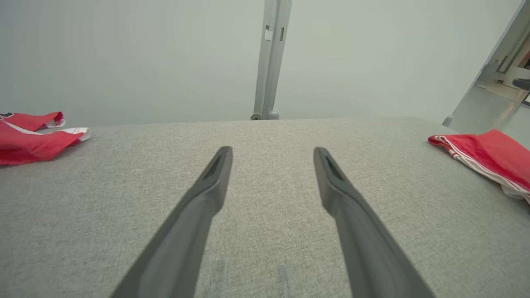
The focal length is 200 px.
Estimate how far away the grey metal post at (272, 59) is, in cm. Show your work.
True size ≈ 7.3 cm
Opposite edges: (258, 58), (281, 61)
Size in the image = √((281 − 258)² + (61 − 58)²) = 23 px
Depth = focal length × true size / size in the image = 200 × 7.3 / 23 = 63.5 cm
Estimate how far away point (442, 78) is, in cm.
87.2
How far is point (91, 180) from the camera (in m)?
0.20
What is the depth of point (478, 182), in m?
0.29
